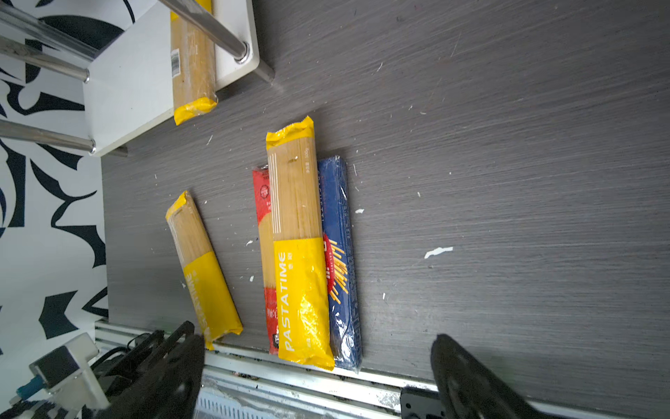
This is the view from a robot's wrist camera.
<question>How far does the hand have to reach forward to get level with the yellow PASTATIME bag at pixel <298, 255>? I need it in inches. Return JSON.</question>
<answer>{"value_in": 7.8}</answer>
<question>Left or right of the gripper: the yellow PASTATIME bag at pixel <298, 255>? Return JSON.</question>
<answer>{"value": "left"}</answer>
